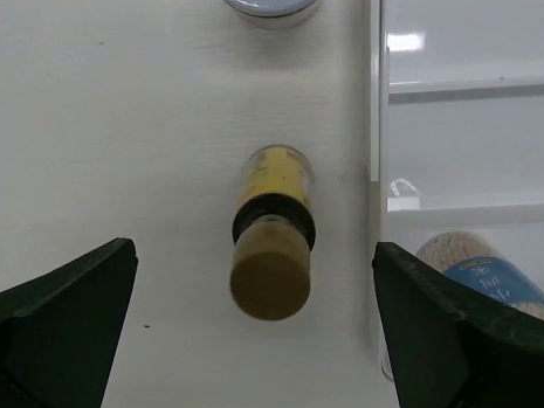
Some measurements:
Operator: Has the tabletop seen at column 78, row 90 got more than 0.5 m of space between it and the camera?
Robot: no
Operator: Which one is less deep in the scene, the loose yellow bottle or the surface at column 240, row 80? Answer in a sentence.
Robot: In the comparison between the loose yellow bottle and the surface at column 240, row 80, the closer to the camera is the loose yellow bottle.
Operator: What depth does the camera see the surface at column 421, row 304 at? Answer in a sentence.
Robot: Measured from the camera, the surface at column 421, row 304 is 0.099 m away.
